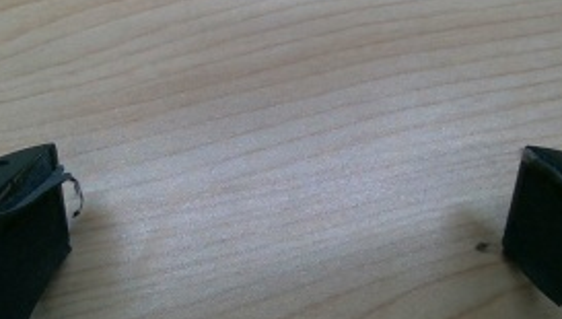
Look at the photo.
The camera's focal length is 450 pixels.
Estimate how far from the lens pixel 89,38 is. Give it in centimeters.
roughly 14.2cm
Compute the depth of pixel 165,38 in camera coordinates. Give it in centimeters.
roughly 14.4cm
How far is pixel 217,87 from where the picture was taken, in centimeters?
roughly 13.8cm
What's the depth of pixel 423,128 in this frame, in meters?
roughly 0.137m
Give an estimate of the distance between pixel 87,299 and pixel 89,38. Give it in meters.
roughly 0.084m
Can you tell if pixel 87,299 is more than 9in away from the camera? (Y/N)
N
